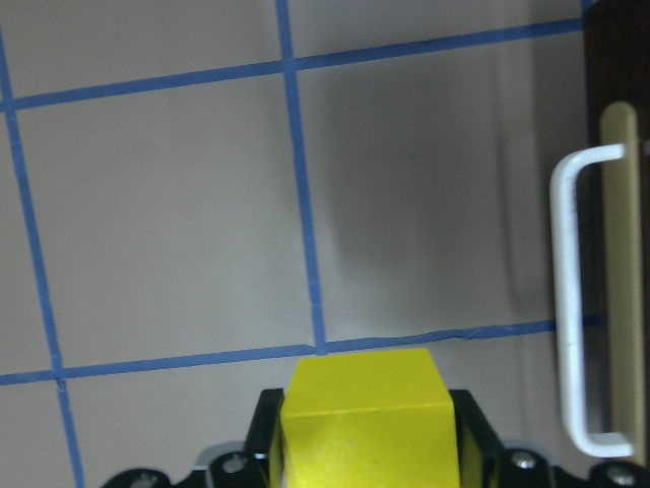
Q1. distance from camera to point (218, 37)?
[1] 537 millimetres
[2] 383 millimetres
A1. 2

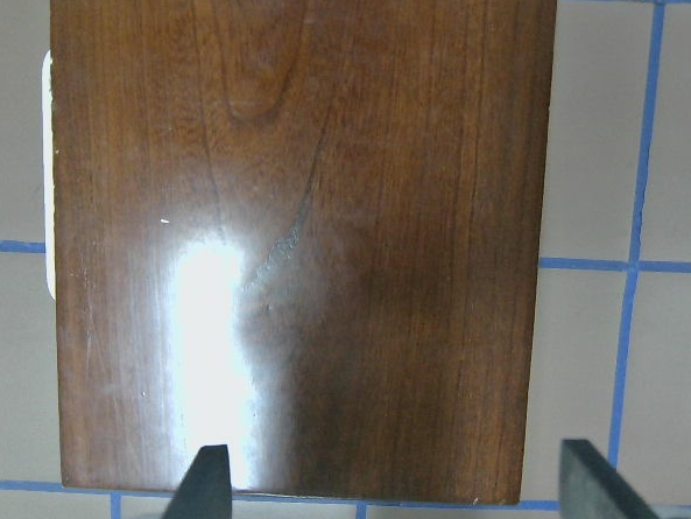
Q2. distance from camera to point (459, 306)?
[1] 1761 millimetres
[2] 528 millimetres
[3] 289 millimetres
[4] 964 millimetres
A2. 3

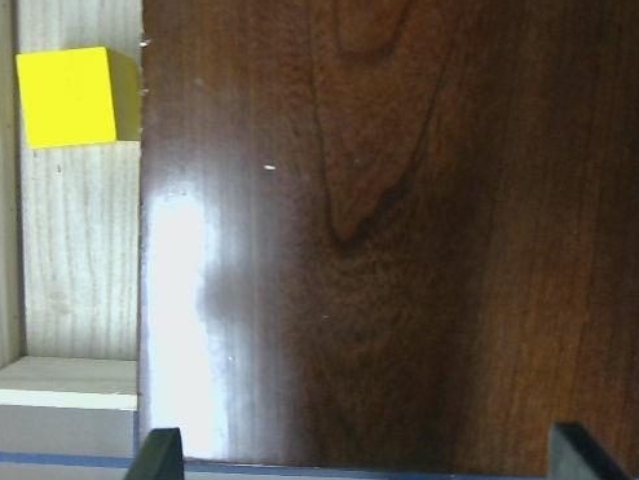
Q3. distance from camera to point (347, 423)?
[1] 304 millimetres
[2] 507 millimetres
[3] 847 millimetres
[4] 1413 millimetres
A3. 1

